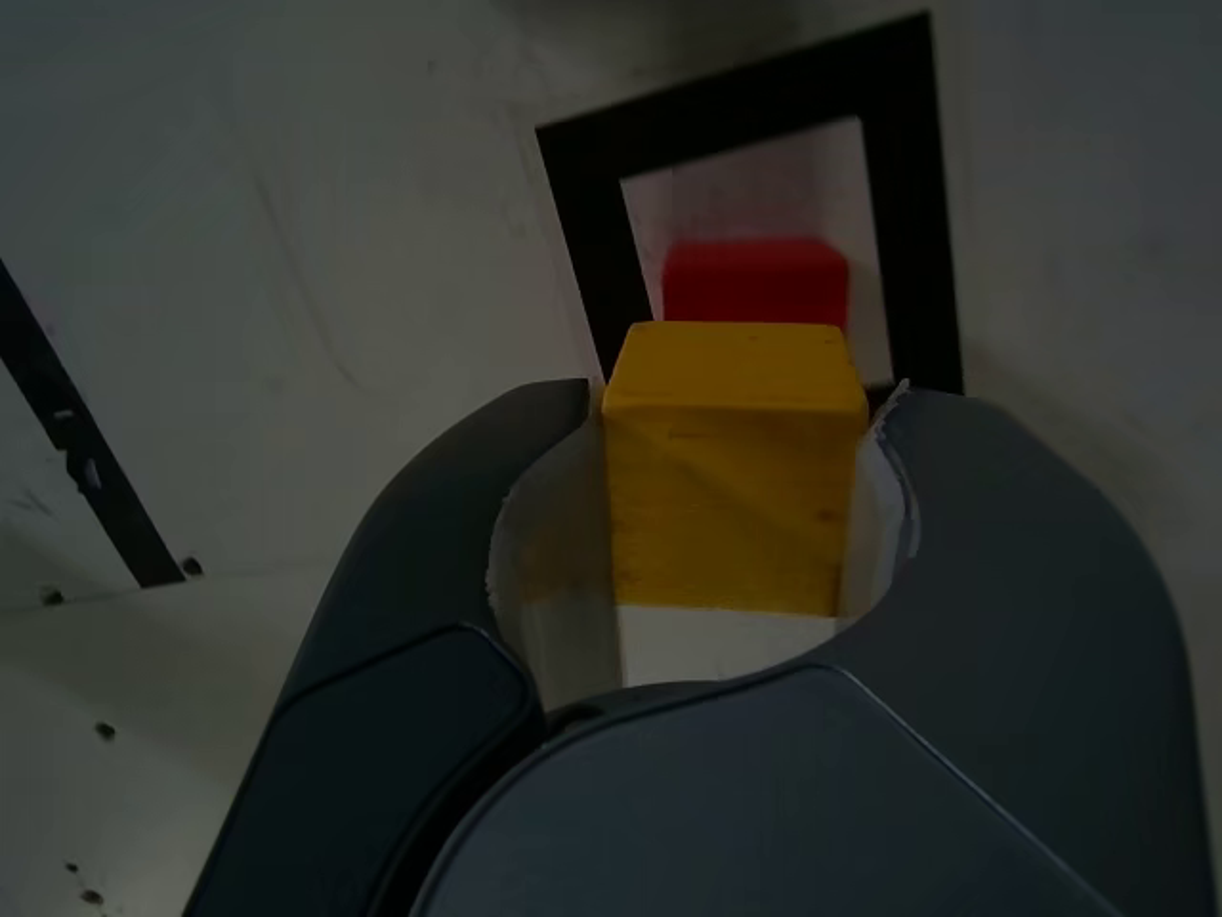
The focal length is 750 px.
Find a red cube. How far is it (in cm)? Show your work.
Location: (757, 279)
Opposite edges: (663, 273), (848, 286)
Apparent size = sqrt((848 - 663)^2 + (286 - 273)^2) = 185 px
Physical size ≈ 4.9 cm
Distance from the camera = focal length * physical size / apparent size = 750 * 4.9 / 185 = 19.9 cm
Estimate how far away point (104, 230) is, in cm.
21.8
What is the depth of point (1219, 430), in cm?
20.2
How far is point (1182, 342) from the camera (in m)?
0.194
